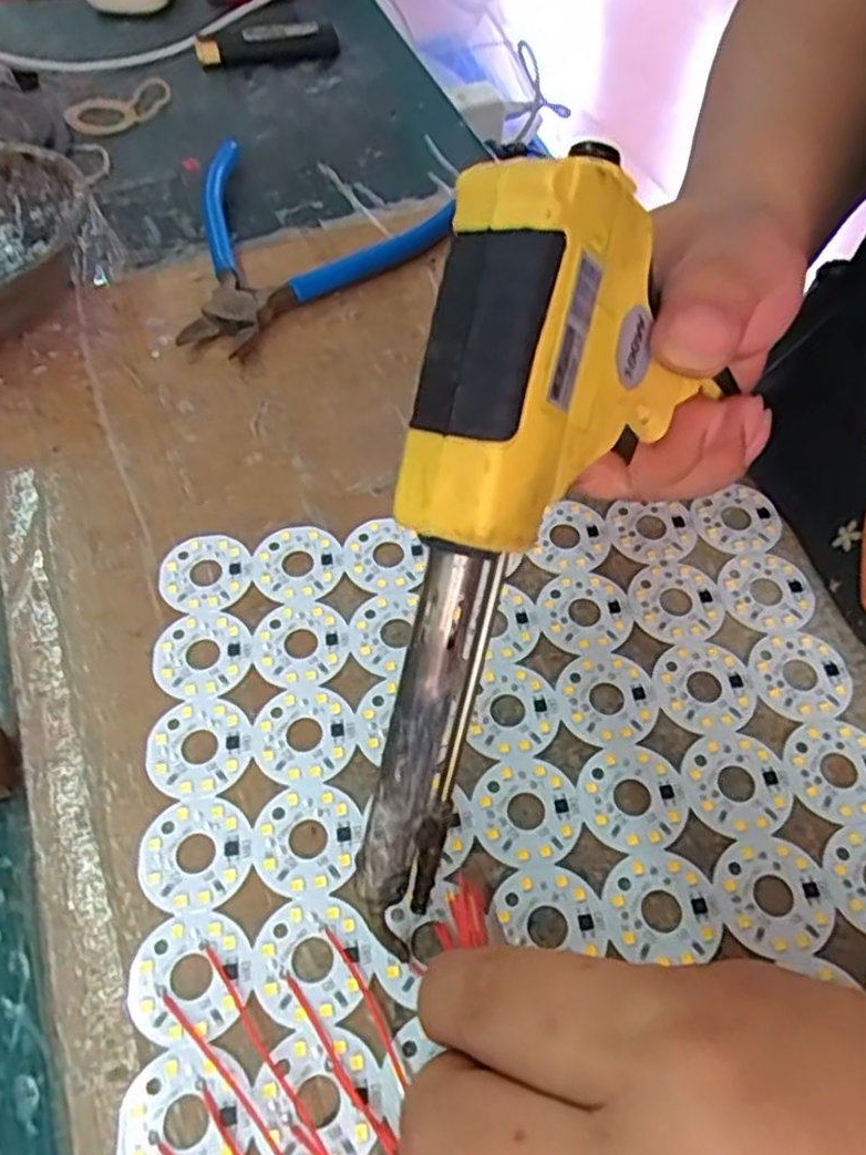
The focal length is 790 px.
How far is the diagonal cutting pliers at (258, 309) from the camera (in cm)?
36.4
